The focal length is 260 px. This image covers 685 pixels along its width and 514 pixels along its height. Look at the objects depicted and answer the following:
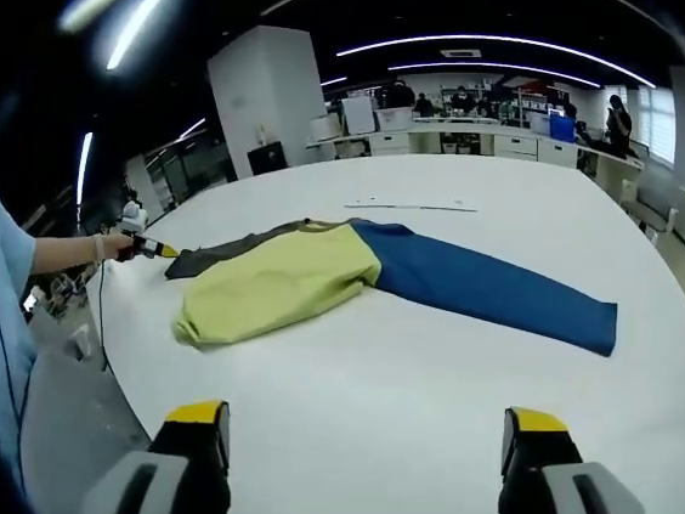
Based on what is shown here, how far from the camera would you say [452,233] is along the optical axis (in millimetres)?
394

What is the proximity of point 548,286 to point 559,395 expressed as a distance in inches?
6.05

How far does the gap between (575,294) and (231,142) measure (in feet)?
11.758

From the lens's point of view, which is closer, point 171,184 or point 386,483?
point 386,483

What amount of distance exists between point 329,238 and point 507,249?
0.278m

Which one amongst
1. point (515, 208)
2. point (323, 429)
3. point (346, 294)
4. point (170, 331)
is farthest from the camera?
point (515, 208)

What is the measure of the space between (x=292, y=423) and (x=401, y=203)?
0.466 m

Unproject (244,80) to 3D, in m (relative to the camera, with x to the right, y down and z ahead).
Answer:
(-1.190, -2.139, 2.389)

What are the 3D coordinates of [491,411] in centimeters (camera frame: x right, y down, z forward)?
(11.6, 11.8, 15.0)

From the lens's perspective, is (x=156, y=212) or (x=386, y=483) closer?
(x=386, y=483)

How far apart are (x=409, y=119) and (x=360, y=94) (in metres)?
0.561

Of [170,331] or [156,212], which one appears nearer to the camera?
[170,331]

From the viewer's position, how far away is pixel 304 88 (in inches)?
108.56

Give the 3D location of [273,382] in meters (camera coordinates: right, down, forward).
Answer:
(-0.071, 0.123, 0.229)

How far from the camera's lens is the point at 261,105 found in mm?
2482

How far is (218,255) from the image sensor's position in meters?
0.531

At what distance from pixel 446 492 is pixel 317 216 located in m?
0.542

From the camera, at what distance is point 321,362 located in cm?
23.7

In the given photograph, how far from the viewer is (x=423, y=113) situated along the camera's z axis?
477.0 cm

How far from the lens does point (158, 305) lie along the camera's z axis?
430 millimetres

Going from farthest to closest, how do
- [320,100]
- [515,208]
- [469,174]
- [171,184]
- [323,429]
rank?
1. [171,184]
2. [320,100]
3. [469,174]
4. [515,208]
5. [323,429]

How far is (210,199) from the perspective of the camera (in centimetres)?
121.0

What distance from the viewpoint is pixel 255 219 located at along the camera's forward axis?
2.242 ft
